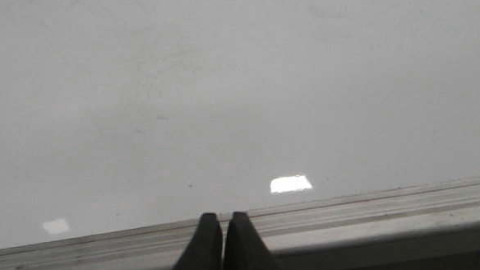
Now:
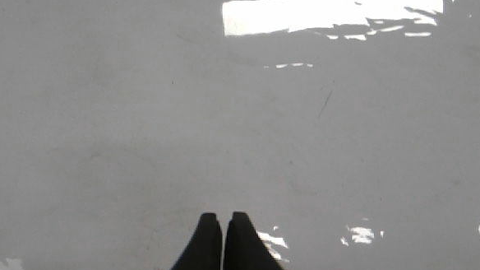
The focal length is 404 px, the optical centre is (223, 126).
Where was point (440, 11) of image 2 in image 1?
out of view
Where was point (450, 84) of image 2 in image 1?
out of view
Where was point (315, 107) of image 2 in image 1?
out of view
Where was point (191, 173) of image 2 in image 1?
[191, 11]
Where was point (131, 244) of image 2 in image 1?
[132, 99]
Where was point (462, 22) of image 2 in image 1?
out of view
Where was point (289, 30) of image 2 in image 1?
out of view
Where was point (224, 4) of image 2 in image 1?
out of view
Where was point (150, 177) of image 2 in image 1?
[142, 21]
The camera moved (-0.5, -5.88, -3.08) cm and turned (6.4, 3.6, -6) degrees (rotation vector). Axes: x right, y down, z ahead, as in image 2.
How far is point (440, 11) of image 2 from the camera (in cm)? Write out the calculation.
In image 1: out of view, so can't triangulate
Depth by eye ≈ 23.9 cm
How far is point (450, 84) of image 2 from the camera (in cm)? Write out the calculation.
In image 1: out of view, so can't triangulate
Depth by eye ≈ 23.0 cm
